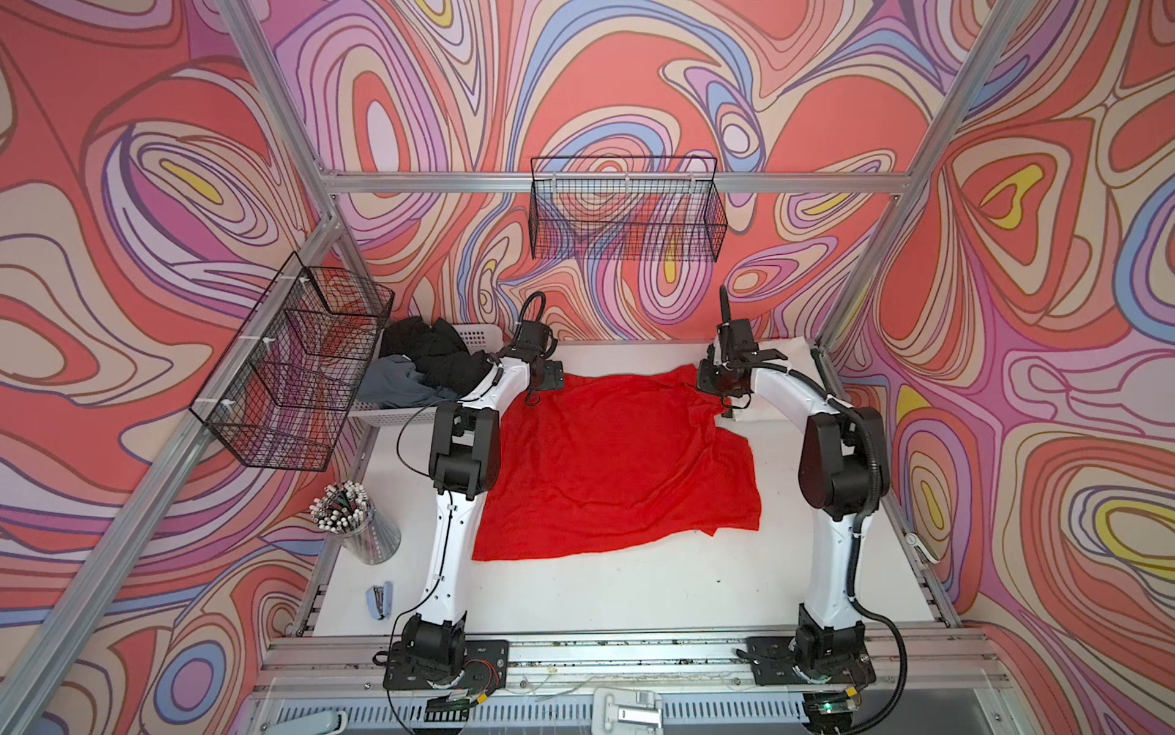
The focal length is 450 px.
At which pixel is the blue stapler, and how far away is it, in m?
(380, 598), 0.799 m
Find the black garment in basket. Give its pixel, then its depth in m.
(441, 353), 1.079 m
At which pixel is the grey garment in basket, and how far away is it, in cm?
(388, 382), 101.3 cm
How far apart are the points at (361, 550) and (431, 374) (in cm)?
38.1
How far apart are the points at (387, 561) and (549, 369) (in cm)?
51.1
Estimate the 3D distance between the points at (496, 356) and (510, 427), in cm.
29.6
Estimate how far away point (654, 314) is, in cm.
122.3
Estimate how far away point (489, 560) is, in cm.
86.4
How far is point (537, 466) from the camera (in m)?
0.99
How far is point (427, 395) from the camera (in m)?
1.02
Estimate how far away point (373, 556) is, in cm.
83.5
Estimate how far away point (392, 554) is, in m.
0.87
